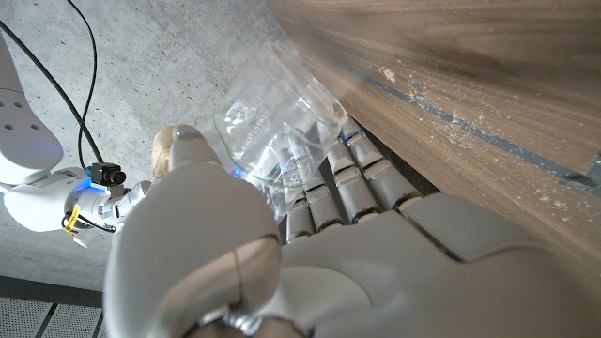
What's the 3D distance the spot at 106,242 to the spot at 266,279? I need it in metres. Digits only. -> 1.370
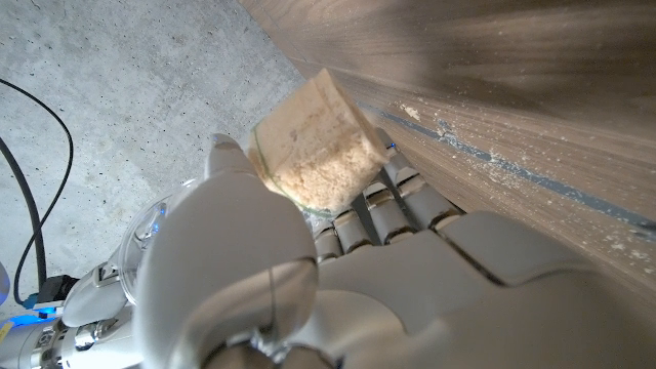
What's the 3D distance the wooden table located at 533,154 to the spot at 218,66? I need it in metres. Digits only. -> 0.784
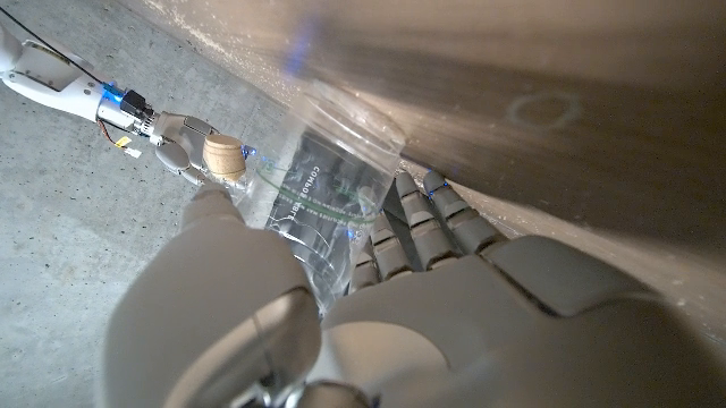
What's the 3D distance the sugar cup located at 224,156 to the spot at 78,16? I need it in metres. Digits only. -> 0.595
